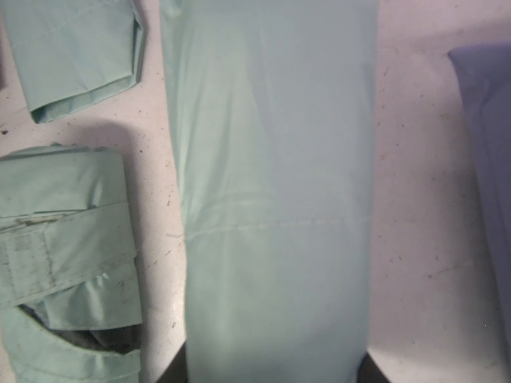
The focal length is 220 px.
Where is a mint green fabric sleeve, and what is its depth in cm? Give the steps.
Position in the image: (75, 38)
Opposite edges: (15, 62), (142, 26)
Apparent size = sqrt((142 - 15)^2 + (62 - 26)^2) = 132 px
Physical size ≈ 8.1 cm
Distance from the camera = focal length * physical size / apparent size = 220 * 8.1 / 132 = 13.5 cm
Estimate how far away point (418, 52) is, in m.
0.111
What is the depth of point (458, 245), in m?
0.106
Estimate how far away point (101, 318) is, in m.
0.105
